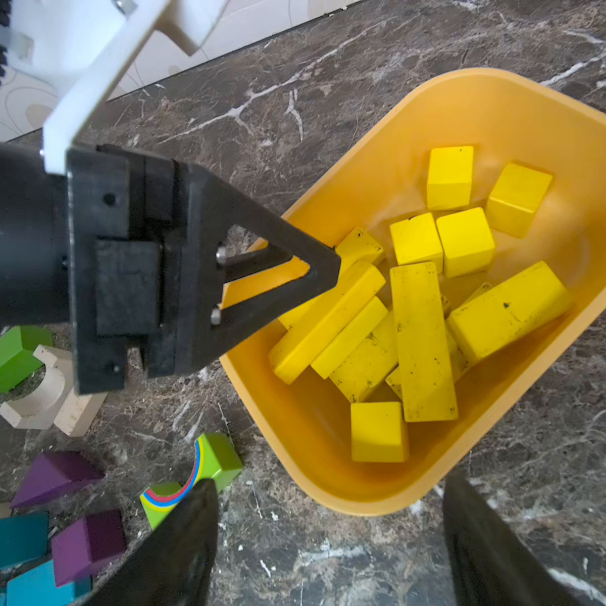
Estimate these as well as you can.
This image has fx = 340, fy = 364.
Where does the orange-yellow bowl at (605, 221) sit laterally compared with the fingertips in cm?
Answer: That's 16.9 cm to the right.
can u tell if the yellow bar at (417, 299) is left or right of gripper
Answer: Confirmed: right.
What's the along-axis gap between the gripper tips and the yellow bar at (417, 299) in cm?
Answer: That'd be 12.9 cm.
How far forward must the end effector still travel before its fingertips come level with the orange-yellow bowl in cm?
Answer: Approx. 14.7 cm.
